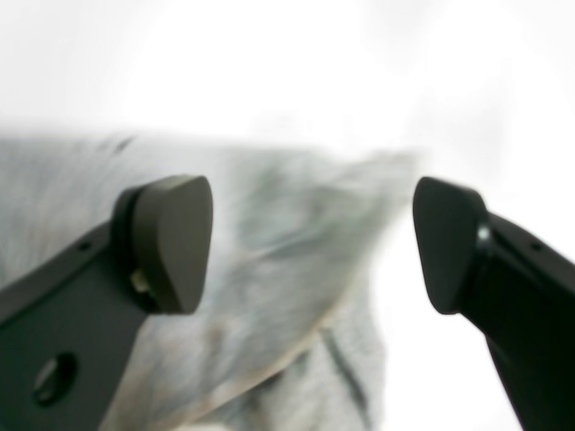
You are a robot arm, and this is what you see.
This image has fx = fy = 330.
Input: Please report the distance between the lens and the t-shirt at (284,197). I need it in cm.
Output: 23.0 centimeters.
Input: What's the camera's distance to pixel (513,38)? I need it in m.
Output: 0.218 meters.
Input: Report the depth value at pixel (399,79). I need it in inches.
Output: 8.9 inches.
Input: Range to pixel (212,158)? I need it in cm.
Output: 23.6 centimeters.
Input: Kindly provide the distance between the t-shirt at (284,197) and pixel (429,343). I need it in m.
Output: 0.142 meters.
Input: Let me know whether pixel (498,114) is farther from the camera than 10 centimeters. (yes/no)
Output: Yes.
